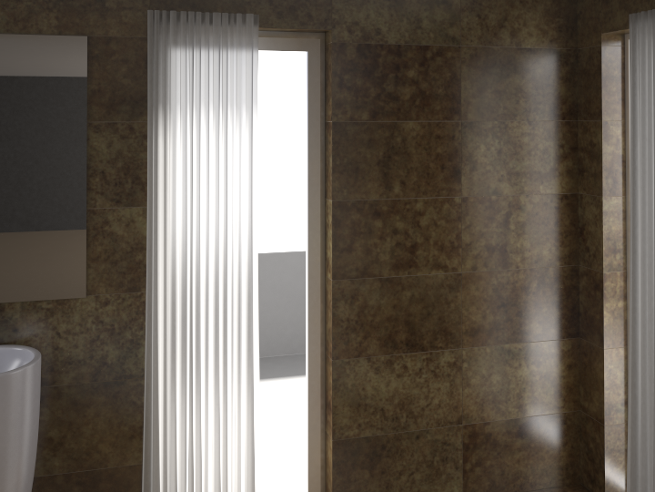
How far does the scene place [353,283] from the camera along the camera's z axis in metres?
3.65

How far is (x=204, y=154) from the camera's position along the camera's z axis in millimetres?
3368

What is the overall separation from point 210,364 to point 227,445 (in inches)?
14.2

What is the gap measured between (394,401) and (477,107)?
1.42 metres

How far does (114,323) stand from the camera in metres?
3.40

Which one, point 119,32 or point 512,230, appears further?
point 512,230

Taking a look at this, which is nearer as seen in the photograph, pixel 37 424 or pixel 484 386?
pixel 37 424

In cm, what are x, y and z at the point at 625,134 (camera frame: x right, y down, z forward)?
(142, -53, 368)

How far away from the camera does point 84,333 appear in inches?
133

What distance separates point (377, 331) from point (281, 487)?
1.02 metres

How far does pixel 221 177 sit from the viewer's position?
3.42 meters

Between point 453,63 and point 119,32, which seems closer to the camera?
point 119,32

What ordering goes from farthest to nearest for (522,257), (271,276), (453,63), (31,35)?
(271,276), (522,257), (453,63), (31,35)

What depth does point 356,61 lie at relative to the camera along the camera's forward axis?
11.5 feet

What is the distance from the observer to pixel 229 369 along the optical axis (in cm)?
354

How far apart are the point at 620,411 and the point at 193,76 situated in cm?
253

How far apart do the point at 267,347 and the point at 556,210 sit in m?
3.04

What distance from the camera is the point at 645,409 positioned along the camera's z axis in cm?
347

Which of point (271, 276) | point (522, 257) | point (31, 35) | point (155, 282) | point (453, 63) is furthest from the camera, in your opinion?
point (271, 276)

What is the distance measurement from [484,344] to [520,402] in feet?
1.14

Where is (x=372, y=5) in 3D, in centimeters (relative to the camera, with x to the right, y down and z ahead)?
(21, -109, 347)

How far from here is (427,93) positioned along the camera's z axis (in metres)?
3.61

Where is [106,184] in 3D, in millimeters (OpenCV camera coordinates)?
(-917, -258, 3301)
